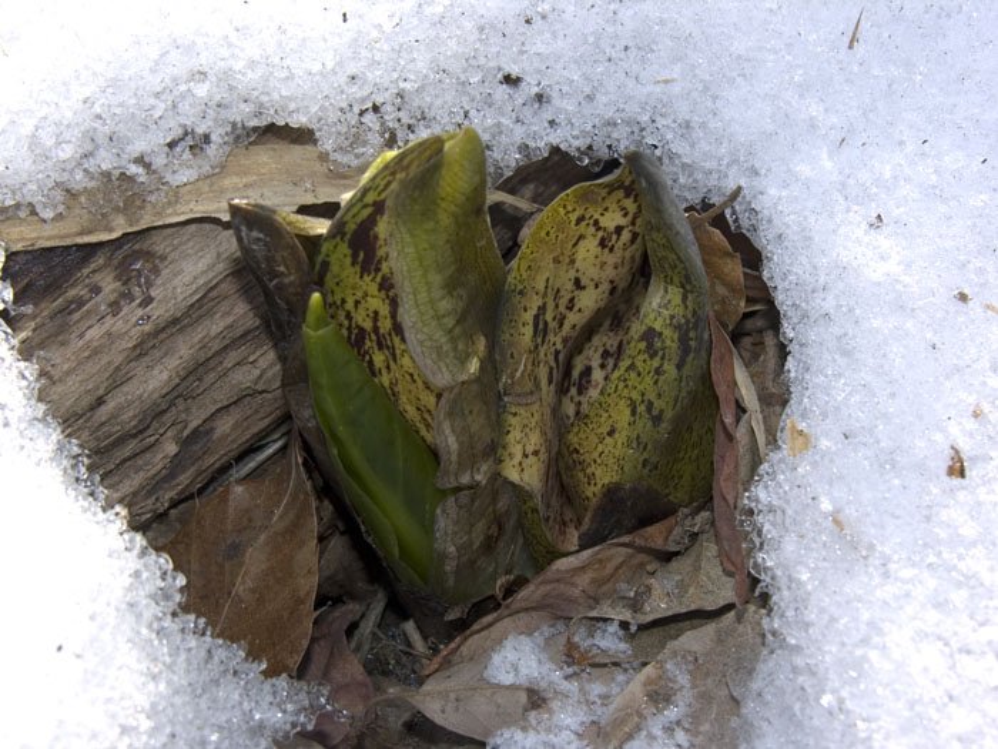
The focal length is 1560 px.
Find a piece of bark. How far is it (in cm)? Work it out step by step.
Location: (150, 357)
Edge pixels: (87, 248), (215, 468)
Size in the image = √((215 - 87)² + (468 - 248)²) = 255 px
Physical size ≈ 6.1 cm
Distance = focal length × physical size / size in the image = 1560 × 6.1 / 255 = 37.3 cm
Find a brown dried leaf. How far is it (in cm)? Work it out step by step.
Location: (603, 589)
Edge pixels: (427, 669), (717, 555)
Size in the image = √((717 - 427)² + (669 - 555)²) = 312 px
Physical size ≈ 7.4 cm
Distance = focal length × physical size / size in the image = 1560 × 7.4 / 312 = 37.0 cm
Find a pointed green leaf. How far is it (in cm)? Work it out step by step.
Location: (374, 448)
Edge pixels: (311, 300), (428, 577)
Size in the image = √((428 - 311)² + (577 - 300)²) = 301 px
Physical size ≈ 6.7 cm
Distance = focal length × physical size / size in the image = 1560 × 6.7 / 301 = 34.7 cm
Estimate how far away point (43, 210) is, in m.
0.363
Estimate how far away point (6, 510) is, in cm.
33.1
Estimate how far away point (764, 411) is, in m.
0.384
